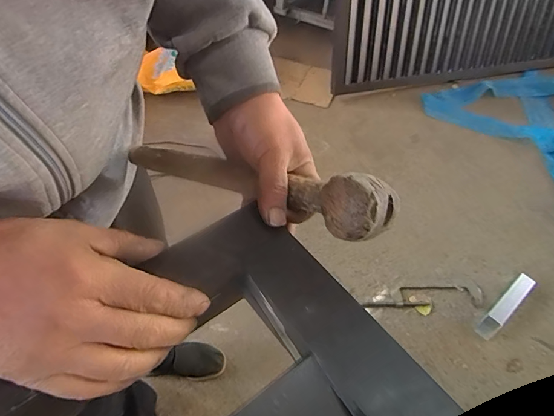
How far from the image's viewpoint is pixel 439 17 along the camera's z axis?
2132 mm

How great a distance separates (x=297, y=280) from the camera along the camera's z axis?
0.941ft

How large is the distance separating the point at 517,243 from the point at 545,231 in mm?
155

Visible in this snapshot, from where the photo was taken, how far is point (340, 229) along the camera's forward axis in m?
0.28

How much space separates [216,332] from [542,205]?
149.2 centimetres

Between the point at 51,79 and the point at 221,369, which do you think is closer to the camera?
the point at 51,79

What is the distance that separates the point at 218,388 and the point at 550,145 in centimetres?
202.9

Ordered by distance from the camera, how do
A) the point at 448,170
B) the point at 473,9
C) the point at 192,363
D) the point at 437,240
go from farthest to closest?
1. the point at 473,9
2. the point at 448,170
3. the point at 437,240
4. the point at 192,363

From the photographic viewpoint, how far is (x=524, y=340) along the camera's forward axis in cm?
127.6

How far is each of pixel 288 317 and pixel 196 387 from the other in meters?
0.98

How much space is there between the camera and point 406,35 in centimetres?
207.9

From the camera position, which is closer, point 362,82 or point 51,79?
point 51,79

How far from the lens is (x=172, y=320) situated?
0.25 metres

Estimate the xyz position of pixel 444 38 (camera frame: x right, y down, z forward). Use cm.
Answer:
(97.5, -98.6, 220.1)

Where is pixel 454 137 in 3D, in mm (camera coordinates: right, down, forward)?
(926, -368, 1978)

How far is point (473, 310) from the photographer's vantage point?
4.314ft

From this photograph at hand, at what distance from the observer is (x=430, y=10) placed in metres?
2.09

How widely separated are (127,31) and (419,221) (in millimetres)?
1531

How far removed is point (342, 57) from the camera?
202.2cm

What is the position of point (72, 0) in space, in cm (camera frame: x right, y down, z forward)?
(-11.5, -11.7, 21.4)

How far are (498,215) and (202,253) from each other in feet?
5.46

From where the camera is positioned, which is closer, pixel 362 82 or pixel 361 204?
pixel 361 204

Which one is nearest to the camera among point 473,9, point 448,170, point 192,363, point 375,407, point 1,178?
point 1,178
